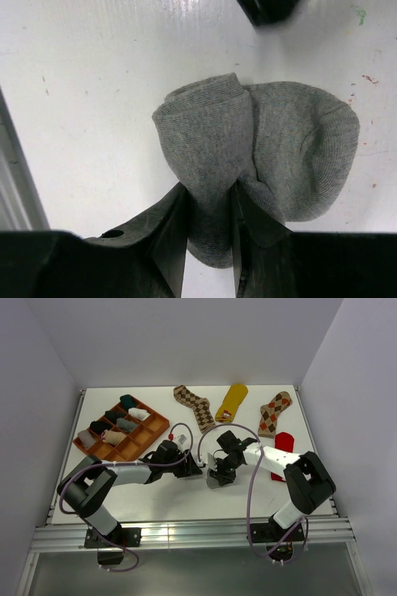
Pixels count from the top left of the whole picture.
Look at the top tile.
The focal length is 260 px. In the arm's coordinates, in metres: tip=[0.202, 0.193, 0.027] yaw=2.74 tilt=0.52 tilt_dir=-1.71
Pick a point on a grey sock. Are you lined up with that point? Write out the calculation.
Grey sock: at (267, 147)
Where the gripper would land: (210, 184)
Error right in the image: about 0.031 m
Error up in the image: about 0.023 m
Image right, in the arm's axes = (cos(yaw), sin(yaw)) = (cos(2.74), sin(2.74)) = (-0.920, 0.391)
Image up, in the arm's axes = (-sin(yaw), cos(yaw)) = (-0.391, -0.920)
Move = error right * image right + error up * image up = 0.031 * (-0.920, 0.391) + 0.023 * (-0.391, -0.920) = (-0.038, -0.009) m
New position = tip + move = (0.202, 0.193) + (-0.038, -0.009) = (0.164, 0.184) m
Length of the move = sqrt((-0.038)^2 + (-0.009)^2) = 0.039 m
Lined up (within 0.02 m)? 0.039 >= 0.02, so no
